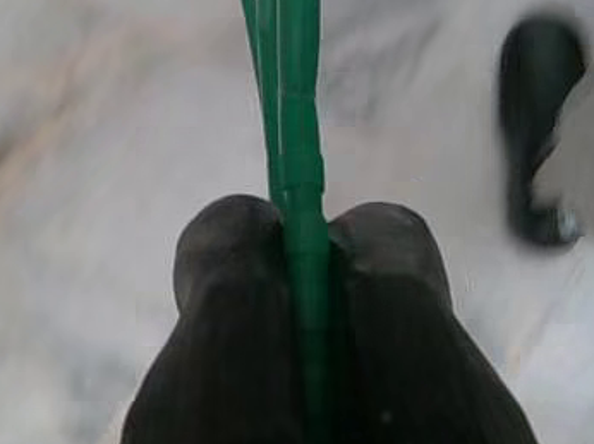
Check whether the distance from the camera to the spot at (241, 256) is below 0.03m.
no
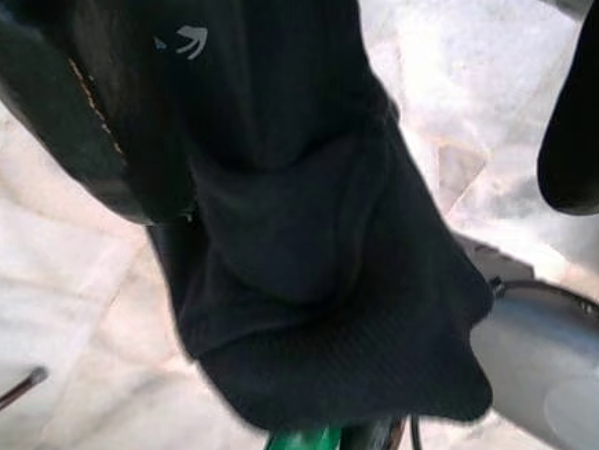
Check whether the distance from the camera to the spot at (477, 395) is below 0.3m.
yes
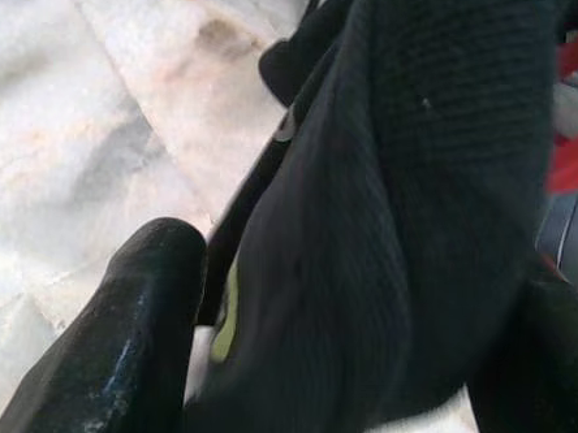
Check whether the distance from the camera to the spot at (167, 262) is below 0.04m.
no
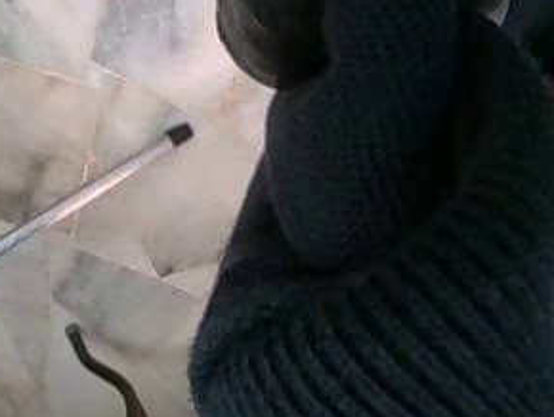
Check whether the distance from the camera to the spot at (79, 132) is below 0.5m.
no
